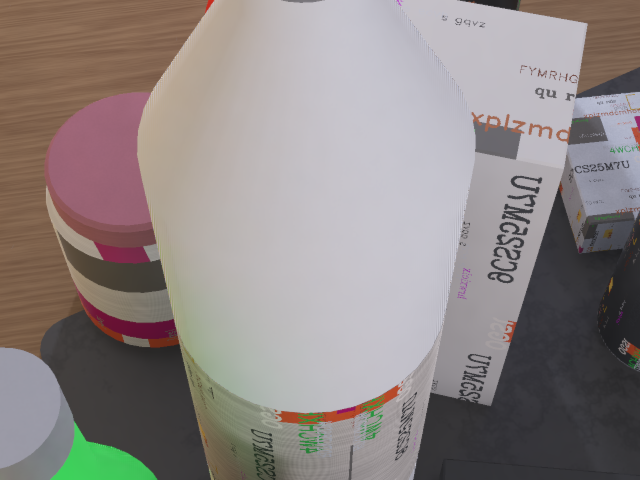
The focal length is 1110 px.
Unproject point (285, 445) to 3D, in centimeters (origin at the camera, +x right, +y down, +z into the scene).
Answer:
(-1.1, 6.5, 35.3)

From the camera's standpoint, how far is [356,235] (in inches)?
10.29

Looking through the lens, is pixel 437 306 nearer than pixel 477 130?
Yes

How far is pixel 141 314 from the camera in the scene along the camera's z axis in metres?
0.48

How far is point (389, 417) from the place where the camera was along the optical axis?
35.3 cm

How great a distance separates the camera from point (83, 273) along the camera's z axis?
0.47 m

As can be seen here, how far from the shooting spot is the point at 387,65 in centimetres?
24.8

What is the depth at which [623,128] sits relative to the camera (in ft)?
1.81

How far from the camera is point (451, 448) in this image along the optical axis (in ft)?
1.60

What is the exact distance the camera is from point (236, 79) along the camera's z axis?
24.6 centimetres

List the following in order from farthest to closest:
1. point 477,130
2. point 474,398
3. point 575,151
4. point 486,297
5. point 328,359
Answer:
1. point 575,151
2. point 474,398
3. point 486,297
4. point 477,130
5. point 328,359

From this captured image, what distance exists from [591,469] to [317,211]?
0.28 meters

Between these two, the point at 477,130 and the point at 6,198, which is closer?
the point at 477,130

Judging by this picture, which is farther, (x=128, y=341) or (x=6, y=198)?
(x=6, y=198)

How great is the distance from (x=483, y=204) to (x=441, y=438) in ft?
0.51

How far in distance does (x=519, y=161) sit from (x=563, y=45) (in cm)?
5.2

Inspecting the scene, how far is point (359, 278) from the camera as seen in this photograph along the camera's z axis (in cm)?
26.9

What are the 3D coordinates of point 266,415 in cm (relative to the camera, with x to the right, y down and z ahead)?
(-1.6, 5.3, 33.7)

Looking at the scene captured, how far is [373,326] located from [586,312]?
0.848ft

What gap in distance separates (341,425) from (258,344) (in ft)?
0.19

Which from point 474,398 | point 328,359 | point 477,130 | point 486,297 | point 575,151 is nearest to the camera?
point 328,359

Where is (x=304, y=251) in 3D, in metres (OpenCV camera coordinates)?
(-0.004, 0.003, 0.262)

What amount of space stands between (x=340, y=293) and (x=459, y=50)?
13.4 centimetres
